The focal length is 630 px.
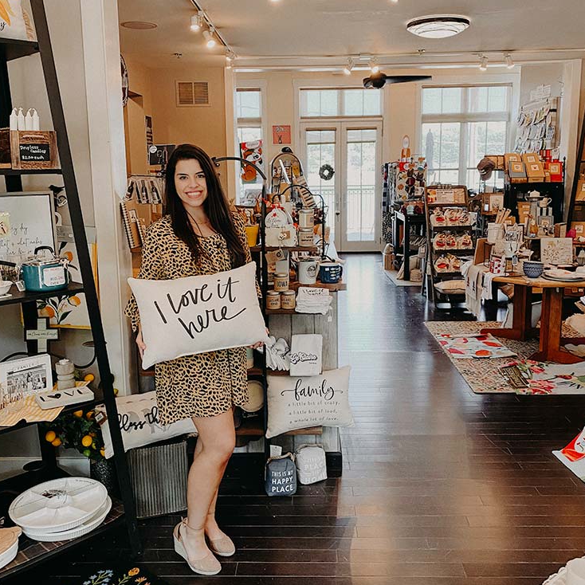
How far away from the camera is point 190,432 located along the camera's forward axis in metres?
2.94

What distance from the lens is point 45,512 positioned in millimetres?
2396

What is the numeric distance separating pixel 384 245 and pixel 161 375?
350 inches

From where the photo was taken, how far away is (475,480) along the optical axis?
3130 millimetres

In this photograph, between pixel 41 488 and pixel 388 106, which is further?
pixel 388 106

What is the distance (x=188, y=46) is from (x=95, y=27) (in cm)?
372

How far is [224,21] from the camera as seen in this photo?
5238 mm

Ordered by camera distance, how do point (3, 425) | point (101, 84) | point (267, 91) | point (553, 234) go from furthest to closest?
1. point (267, 91)
2. point (553, 234)
3. point (101, 84)
4. point (3, 425)

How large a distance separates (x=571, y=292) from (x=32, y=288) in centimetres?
555

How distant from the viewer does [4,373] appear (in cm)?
234

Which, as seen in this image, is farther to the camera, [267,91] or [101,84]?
[267,91]

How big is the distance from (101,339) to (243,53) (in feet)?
16.7

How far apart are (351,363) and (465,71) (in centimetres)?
723

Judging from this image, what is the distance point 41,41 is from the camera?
7.03 ft

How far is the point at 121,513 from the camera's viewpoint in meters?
2.50

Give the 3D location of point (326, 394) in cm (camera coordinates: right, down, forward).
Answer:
(17, 50, 310)

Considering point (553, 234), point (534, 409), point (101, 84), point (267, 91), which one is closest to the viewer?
point (101, 84)

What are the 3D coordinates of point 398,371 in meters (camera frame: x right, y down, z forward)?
(0.81, 0.60, 4.86)

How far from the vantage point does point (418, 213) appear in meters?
8.24

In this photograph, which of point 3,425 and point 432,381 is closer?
point 3,425

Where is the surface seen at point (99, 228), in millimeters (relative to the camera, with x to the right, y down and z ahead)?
(-865, -287, 2840)

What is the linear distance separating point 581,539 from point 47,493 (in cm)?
218

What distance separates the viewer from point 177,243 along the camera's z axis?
232 centimetres
